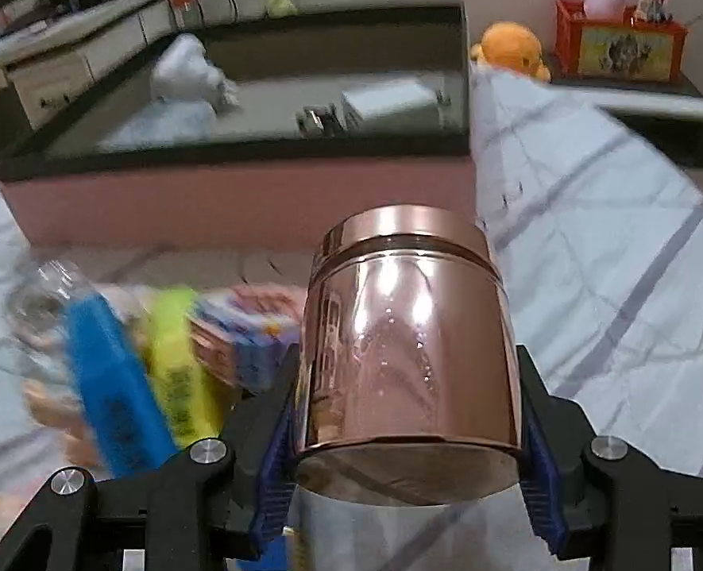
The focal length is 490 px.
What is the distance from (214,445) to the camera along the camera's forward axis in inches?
3.15

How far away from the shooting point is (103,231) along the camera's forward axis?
0.248 m

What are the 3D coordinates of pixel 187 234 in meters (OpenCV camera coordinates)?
(-0.083, -0.024, 0.236)

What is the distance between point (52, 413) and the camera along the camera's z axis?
5.38 inches

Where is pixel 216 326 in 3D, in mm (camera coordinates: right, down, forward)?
(-44, 14, 155)

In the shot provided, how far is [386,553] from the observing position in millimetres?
126

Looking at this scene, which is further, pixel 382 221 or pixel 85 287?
pixel 85 287

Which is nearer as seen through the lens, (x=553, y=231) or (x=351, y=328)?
(x=351, y=328)

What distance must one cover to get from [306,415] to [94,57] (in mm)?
1191

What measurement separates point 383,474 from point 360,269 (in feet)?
0.132

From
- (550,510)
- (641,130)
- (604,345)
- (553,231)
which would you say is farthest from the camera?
(641,130)

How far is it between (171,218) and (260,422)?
6.75 inches

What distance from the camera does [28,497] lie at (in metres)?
0.147

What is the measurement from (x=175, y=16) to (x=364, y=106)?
1.253m

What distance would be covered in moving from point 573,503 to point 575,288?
13.3 centimetres

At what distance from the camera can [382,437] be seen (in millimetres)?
76

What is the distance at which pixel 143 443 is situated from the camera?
133mm

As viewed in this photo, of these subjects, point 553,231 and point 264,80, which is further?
point 264,80

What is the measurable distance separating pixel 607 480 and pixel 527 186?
19.6 centimetres

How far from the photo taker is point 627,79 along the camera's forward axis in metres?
1.000

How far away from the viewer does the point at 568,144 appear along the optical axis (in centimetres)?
26.0

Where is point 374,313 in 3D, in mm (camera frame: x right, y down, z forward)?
(4, 5, 91)

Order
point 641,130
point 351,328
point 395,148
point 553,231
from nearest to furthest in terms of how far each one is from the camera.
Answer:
point 351,328
point 395,148
point 553,231
point 641,130
